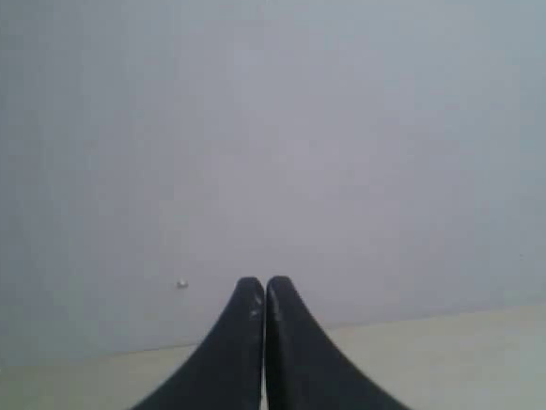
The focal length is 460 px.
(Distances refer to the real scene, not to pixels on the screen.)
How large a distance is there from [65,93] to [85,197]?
180mm

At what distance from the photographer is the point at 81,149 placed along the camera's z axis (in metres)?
0.763

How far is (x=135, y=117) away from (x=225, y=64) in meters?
0.172

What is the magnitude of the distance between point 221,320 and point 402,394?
1.939ft

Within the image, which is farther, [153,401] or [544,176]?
[544,176]

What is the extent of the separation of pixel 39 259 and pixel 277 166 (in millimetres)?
503

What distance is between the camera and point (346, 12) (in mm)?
593

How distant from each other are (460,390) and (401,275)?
182 millimetres

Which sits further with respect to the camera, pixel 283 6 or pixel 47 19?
pixel 47 19

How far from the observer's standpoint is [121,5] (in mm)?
654

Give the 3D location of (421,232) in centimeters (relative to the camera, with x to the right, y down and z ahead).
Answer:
(21.8, 4.0, 69.2)

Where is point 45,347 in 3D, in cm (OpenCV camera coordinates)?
(-46.2, 28.8, 95.5)

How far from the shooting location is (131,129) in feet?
2.391

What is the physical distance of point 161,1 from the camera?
2.097 feet

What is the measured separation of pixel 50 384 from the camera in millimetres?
897

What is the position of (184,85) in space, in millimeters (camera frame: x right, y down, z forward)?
(-132, -179, 681)

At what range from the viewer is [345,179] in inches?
27.06

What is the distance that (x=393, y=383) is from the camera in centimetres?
63.9

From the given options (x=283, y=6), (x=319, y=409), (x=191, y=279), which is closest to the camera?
(x=319, y=409)

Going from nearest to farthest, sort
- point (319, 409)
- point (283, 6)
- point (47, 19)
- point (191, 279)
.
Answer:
point (319, 409), point (283, 6), point (47, 19), point (191, 279)

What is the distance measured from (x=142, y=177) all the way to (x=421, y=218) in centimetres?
44.3

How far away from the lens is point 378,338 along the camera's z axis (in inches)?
28.91

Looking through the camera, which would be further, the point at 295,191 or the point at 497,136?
the point at 295,191
